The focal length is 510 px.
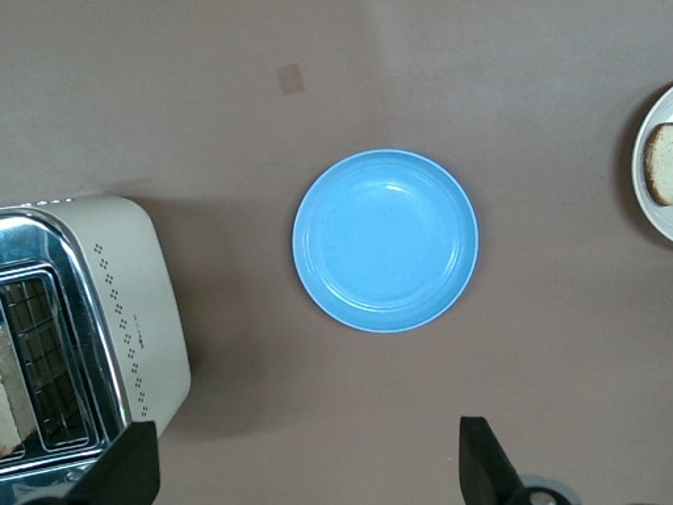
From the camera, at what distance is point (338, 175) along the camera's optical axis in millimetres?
541

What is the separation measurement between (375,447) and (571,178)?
384 millimetres

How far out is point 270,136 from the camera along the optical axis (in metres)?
0.550

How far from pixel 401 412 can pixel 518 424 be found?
0.141 meters

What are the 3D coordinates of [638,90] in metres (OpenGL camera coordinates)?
(0.330, 0.178, -0.542)

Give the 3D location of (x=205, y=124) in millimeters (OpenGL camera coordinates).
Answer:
(-141, 139, -547)

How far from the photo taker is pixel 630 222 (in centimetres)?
56.6

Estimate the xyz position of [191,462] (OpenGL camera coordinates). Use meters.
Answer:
(-0.173, -0.249, -0.614)

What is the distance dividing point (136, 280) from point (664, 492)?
0.662 m

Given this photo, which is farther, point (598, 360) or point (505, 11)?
point (598, 360)

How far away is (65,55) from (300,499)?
56.9cm

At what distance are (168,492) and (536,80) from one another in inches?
25.10

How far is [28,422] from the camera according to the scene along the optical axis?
41.4 cm

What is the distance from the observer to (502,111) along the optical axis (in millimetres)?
546

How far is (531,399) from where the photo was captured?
0.601 meters

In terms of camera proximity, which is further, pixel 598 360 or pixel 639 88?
pixel 598 360

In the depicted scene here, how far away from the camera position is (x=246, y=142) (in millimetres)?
551

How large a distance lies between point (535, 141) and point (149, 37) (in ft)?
1.413

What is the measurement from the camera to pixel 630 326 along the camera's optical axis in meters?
0.586

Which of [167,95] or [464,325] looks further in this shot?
[464,325]

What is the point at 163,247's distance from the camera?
1.869 ft
